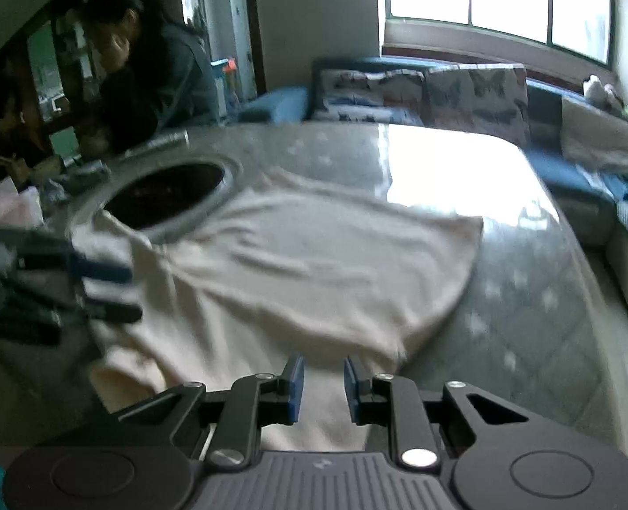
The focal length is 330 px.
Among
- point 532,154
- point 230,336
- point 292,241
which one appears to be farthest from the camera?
point 532,154

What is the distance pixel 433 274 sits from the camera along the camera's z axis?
10.87 inches

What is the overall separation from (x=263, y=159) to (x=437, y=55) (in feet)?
6.694

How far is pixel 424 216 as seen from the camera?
35.6 cm

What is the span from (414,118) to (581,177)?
3.132 feet

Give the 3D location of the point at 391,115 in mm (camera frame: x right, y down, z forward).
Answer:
(404, -744, 1593)

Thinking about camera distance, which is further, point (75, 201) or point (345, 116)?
point (345, 116)

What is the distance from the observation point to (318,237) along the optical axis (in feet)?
1.103

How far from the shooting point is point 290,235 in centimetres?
34.3

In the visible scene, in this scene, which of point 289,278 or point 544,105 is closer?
point 289,278

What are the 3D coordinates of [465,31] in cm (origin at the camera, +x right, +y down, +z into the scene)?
(114.0, -177.8, 190.5)

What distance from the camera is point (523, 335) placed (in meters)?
0.221

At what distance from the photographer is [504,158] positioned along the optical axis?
51.0cm

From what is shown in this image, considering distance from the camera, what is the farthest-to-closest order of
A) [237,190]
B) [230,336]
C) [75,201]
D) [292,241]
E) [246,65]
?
[246,65] → [75,201] → [237,190] → [292,241] → [230,336]

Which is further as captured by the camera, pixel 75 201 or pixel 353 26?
pixel 353 26

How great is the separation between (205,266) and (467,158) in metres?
0.452

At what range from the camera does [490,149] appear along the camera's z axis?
21.32 inches

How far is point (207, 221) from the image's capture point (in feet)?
1.266

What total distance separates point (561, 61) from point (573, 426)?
9.662ft

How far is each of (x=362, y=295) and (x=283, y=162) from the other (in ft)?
1.074

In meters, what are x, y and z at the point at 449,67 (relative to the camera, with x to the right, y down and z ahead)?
(0.750, -1.085, 1.528)

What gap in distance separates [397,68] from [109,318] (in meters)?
2.013

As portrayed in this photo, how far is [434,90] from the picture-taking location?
5.260ft
